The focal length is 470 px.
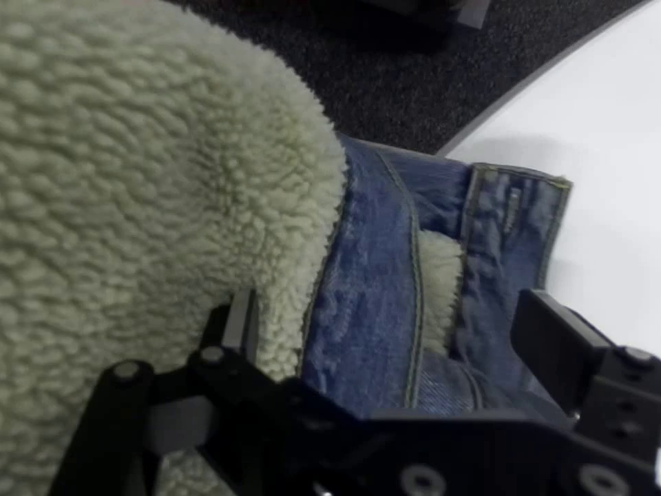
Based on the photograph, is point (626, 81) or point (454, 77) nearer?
point (626, 81)

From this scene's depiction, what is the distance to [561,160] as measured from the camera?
0.266 meters

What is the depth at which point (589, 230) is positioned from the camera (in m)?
0.272

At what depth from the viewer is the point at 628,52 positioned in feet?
0.876

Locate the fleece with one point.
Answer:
[98,207]

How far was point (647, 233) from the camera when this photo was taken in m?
0.281

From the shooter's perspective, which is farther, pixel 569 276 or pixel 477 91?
pixel 477 91

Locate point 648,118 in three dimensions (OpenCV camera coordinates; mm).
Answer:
(173, -71, 274)

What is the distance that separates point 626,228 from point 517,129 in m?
0.084

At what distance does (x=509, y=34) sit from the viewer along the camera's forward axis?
0.991m

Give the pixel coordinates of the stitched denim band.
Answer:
(373, 288)

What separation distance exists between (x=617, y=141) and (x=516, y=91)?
2.46 inches

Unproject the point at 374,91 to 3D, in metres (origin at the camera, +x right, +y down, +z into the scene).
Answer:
(0.087, -0.319, 0.971)

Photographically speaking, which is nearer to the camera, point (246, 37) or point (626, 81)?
point (626, 81)

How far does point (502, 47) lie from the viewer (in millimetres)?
994

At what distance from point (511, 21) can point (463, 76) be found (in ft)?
0.458

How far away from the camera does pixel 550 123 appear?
0.267 meters

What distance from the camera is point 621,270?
279 millimetres

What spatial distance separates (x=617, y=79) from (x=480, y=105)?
2.573 feet
